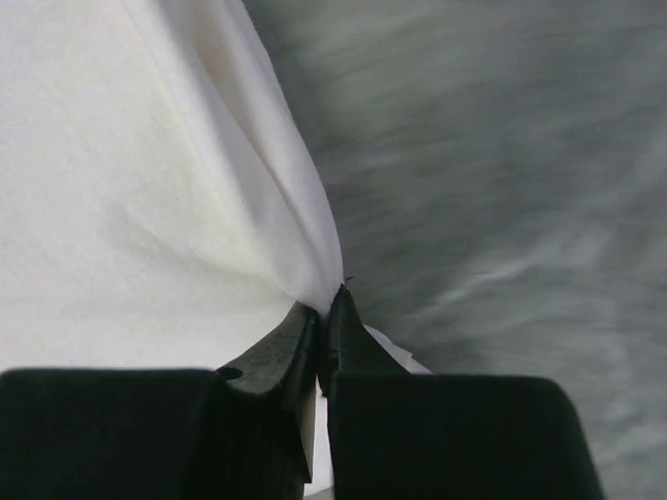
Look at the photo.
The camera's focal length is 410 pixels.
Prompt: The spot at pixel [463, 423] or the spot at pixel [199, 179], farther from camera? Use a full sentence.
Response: Comparing how far the spot at pixel [463, 423] and the spot at pixel [199, 179] are from the camera, the farther is the spot at pixel [199, 179].

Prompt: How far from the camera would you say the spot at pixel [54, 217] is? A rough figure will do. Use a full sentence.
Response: The spot at pixel [54, 217] has a depth from the camera of 6 inches.

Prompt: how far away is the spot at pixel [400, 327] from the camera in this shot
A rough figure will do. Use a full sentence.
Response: From the viewpoint of this photo, the spot at pixel [400, 327] is 7 inches away.

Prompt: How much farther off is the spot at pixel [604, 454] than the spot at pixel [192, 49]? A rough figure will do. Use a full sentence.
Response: Behind the spot at pixel [192, 49], at a greater camera distance, sits the spot at pixel [604, 454], by 4 inches.

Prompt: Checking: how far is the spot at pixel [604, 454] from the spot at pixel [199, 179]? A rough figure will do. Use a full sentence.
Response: The vector from the spot at pixel [604, 454] to the spot at pixel [199, 179] has a length of 10 inches.

